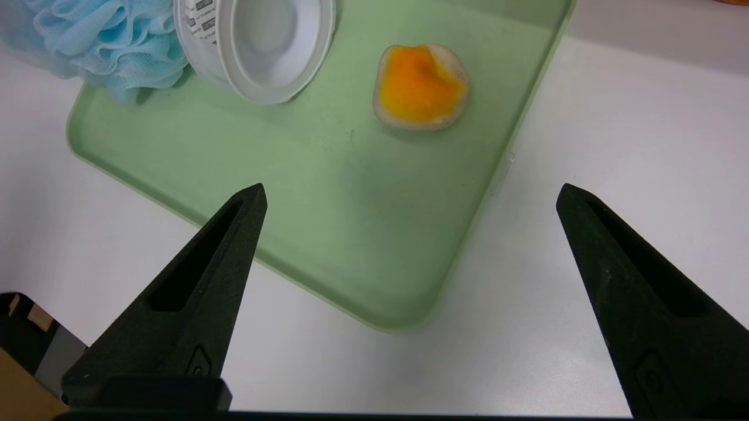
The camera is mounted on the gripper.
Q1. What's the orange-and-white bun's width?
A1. 5.8 cm.

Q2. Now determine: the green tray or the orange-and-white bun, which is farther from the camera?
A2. The green tray.

